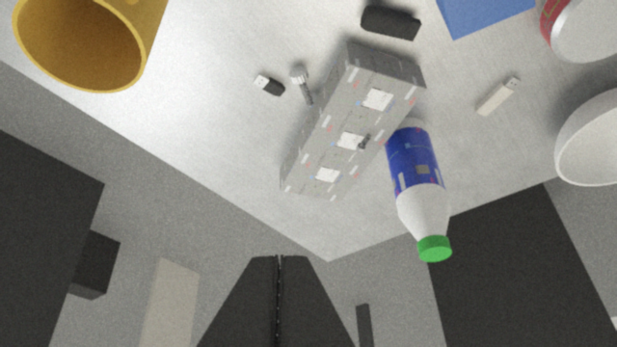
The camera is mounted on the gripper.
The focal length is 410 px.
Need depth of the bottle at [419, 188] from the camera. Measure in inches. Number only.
16.2

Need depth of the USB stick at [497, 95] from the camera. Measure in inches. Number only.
17.4

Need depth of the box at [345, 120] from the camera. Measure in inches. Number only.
16.6

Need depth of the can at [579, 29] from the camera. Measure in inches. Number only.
13.9

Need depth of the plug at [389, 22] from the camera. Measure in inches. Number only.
14.2

